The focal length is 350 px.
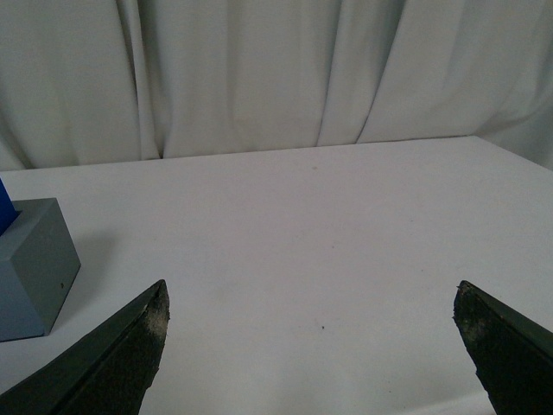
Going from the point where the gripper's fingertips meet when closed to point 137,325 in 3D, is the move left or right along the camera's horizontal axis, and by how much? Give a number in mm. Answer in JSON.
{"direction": "left", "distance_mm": 40}

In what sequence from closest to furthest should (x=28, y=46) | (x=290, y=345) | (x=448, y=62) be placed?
1. (x=290, y=345)
2. (x=28, y=46)
3. (x=448, y=62)

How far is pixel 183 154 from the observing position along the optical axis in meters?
0.613

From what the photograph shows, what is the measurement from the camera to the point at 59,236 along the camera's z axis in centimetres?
31.5

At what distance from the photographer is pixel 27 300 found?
26.2 cm

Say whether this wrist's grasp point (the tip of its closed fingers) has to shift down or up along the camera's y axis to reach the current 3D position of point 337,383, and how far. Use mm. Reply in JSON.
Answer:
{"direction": "down", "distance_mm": 103}

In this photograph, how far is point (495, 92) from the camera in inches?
25.12

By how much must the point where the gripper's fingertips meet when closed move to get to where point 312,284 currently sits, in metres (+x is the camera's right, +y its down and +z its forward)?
(0.027, 0.049, 0.238)

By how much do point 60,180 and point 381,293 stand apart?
1.664 feet

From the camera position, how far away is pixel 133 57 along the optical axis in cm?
48.8

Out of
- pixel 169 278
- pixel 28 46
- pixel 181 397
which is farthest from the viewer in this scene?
pixel 28 46

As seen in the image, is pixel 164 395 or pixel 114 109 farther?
pixel 114 109

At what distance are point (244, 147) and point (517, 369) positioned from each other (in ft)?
1.919

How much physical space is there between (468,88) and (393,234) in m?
0.397

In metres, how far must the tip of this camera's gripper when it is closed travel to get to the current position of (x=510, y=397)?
0.055

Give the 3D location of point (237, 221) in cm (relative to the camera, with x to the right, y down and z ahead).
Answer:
(-5.0, 1.3, 43.6)

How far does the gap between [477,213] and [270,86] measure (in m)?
0.364

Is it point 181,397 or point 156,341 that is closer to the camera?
point 156,341

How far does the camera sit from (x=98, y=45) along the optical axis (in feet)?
1.552

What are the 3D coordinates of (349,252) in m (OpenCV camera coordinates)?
(0.081, 0.045, 0.382)

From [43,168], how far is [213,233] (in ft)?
1.227

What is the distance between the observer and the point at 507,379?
0.260 feet

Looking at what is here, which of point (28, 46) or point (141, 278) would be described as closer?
point (141, 278)

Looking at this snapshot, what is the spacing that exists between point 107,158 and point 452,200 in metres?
0.554

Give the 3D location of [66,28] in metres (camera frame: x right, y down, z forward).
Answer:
(-0.281, -0.244, 0.456)

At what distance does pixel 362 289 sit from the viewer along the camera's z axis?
33.3 centimetres

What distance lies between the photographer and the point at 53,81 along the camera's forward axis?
494 mm
